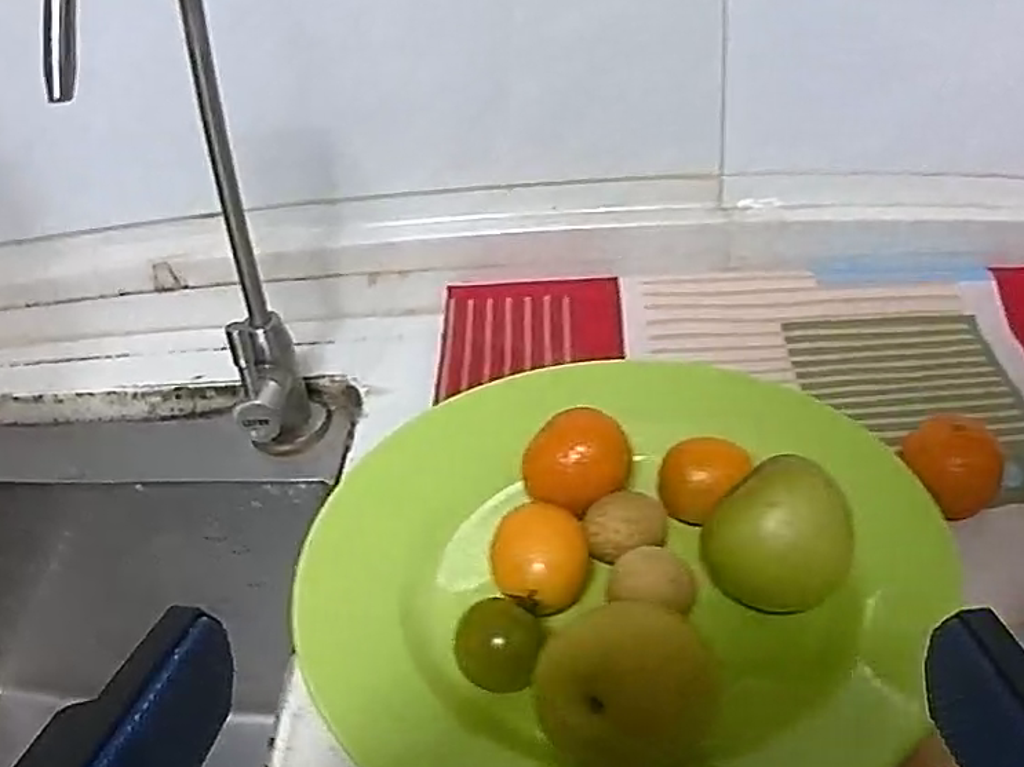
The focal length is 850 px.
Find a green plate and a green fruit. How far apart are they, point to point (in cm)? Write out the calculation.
Green plate: at (822, 715), depth ~ 22.6 cm
Green fruit: at (783, 534), depth ~ 24.7 cm
Gap across the image ~ 5.2 cm
Depth gap = 24.7 - 22.6 = 2.1 cm
Distance = sqrt(gap across the image**2 + depth gap**2) = sqrt(5.2**2 + 2.1**2) = 5.6 cm
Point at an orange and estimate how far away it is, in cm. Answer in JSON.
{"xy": [951, 455], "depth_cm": 29.2}
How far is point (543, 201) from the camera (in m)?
0.434
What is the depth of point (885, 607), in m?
0.255
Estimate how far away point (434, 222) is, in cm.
43.3
